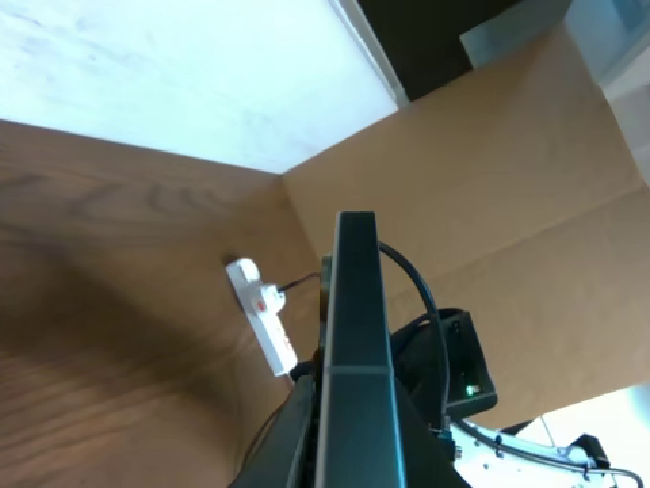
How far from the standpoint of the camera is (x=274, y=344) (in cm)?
75.1

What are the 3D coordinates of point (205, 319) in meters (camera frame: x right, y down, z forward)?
(-0.172, 0.109, 0.656)

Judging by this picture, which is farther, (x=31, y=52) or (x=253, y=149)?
(x=253, y=149)

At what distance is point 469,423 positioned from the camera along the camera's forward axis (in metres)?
0.357

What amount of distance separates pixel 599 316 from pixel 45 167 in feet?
3.431

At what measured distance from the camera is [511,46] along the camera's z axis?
0.960m

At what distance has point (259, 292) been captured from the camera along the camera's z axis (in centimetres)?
74.0

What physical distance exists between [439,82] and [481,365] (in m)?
0.925

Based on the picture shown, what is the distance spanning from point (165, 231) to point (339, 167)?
0.580 metres

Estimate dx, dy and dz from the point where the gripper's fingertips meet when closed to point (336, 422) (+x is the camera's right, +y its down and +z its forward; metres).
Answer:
(-0.006, -0.007, -0.029)

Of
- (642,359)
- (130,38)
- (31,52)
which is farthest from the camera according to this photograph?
(642,359)

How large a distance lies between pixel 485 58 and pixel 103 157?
834 millimetres

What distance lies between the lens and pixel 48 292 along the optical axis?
459 mm

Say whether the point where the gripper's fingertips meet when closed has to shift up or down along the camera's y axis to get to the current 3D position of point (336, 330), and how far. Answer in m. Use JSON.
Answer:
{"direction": "up", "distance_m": 0.018}

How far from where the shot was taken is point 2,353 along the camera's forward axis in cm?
39.7

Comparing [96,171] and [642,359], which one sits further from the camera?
[642,359]

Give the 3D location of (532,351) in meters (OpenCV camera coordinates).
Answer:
(0.488, 0.253, 0.989)

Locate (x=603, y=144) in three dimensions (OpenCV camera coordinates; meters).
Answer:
(0.606, -0.217, 0.903)

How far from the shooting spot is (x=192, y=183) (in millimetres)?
793

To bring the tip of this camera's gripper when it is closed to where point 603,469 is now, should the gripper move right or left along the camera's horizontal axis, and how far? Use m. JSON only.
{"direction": "right", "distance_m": 0.246}

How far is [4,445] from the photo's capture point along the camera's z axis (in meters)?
0.368

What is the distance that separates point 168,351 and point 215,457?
0.471 feet

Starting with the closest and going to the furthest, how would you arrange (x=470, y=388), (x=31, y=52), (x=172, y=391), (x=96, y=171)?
(x=470, y=388) < (x=31, y=52) < (x=172, y=391) < (x=96, y=171)

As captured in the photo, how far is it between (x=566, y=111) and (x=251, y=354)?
0.829 metres

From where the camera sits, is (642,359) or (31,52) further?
(642,359)

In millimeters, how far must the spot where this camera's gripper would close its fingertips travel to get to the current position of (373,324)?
21

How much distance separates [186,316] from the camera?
24.55 inches
